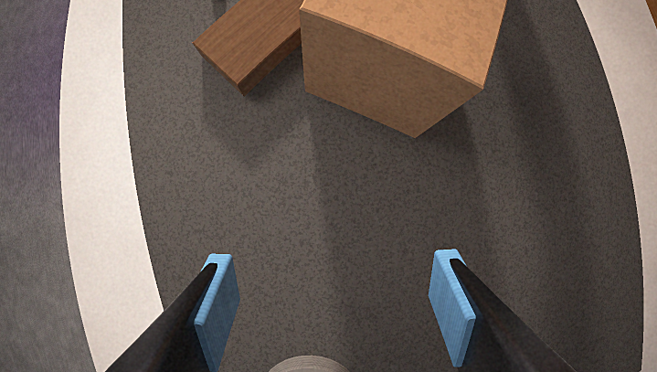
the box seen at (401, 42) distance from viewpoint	116 mm
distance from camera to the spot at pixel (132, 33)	209 mm
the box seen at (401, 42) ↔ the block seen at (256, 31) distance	107 mm
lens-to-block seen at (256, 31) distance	190 mm
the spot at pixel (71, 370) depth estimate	1010 mm
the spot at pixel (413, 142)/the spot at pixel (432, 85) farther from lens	the spot at pixel (413, 142)
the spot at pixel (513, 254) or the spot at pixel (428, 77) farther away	the spot at pixel (513, 254)
